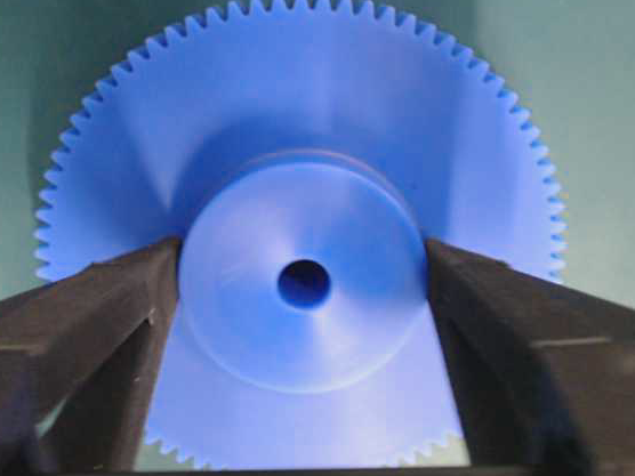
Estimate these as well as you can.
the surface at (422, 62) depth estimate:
174mm
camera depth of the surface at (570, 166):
190mm
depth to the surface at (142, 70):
173mm
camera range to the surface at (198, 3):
173mm
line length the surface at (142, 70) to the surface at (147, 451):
110mm
